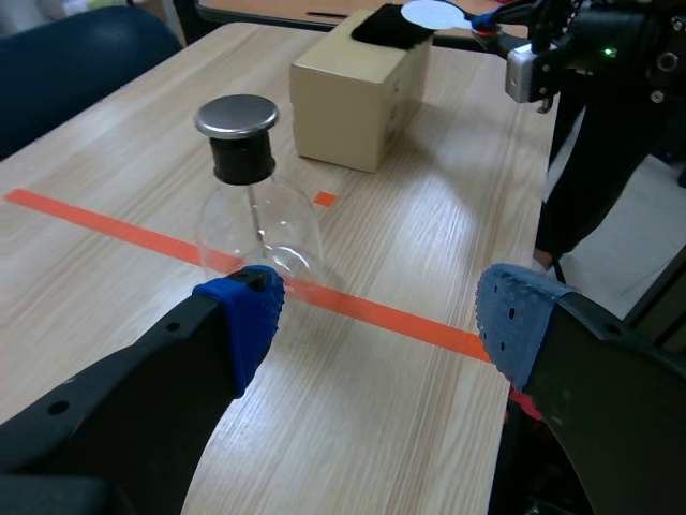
Operator: How much distance separates the camera from the spot at 90,287 (centimetres)? Tell me briefly.
Robot: Approximately 35.9 centimeters.
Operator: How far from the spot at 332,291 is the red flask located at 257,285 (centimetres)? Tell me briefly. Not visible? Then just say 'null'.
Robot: null
Operator: I'd like the distance from the camera to the cardboard box. Answer in centimetres. Tell me briefly. Not visible? Then just say 'null'.
Robot: It's roughly 39.4 centimeters from the lens.
